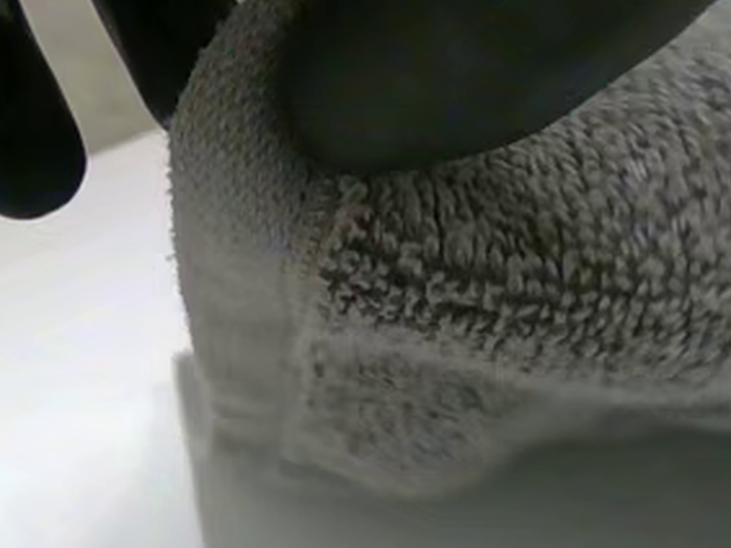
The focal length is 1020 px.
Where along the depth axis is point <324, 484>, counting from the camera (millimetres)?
352 mm
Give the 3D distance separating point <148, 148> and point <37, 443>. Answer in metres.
0.347 m
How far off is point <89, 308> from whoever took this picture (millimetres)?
524 mm
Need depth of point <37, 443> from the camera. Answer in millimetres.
427 mm
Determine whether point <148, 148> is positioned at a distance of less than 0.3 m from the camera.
no
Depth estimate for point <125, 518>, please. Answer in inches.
14.5 in
